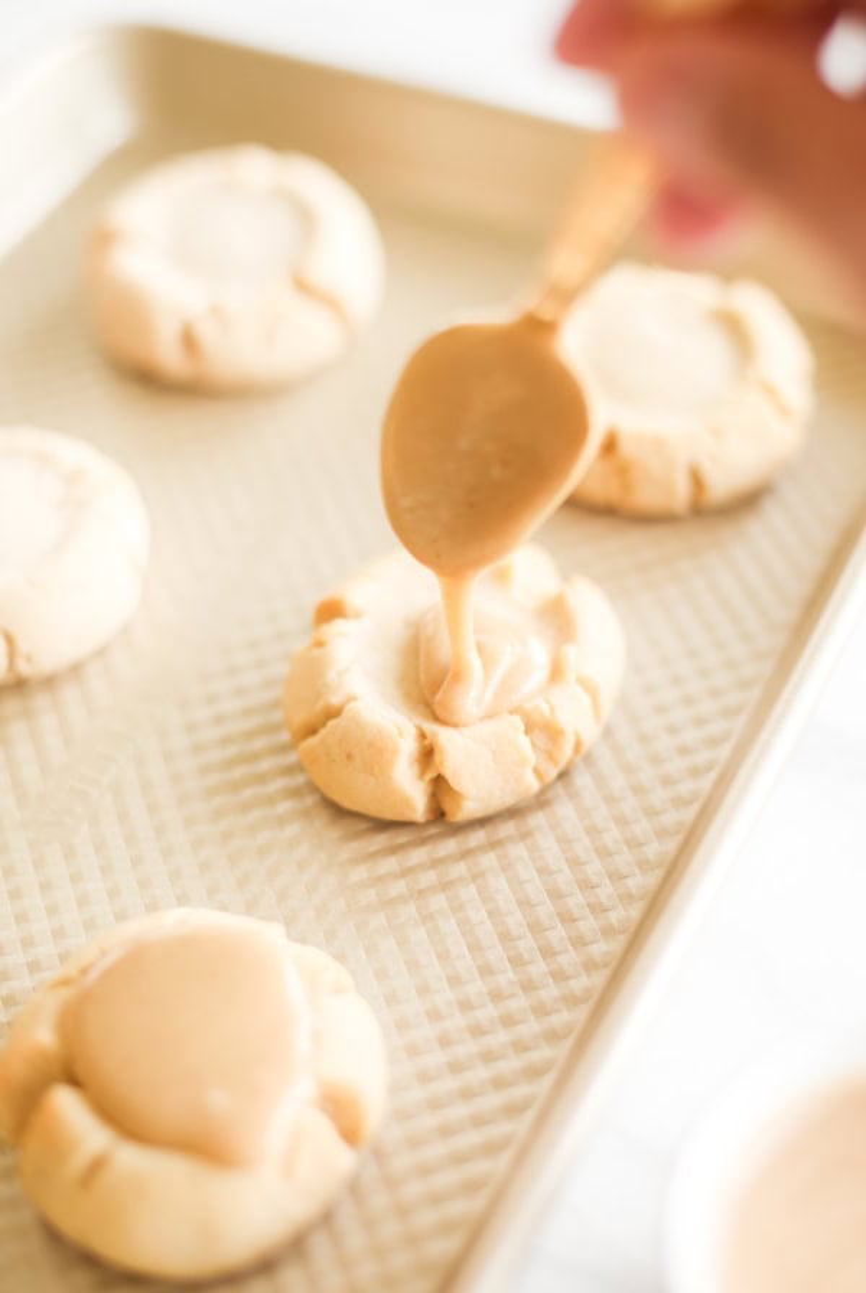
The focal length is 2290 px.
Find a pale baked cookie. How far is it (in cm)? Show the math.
Location: (393, 710)
Endpoints: (289, 730), (621, 652)
Size in the image = sqrt((621 - 289)^2 + (730 - 652)^2) = 341 px
Real size ≈ 5.8 cm
Depth = focal length * real size / size in the image = 2290 * 5.8 / 341 = 39.0 cm
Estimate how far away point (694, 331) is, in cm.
45.5
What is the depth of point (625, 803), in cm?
38.9
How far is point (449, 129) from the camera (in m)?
0.499
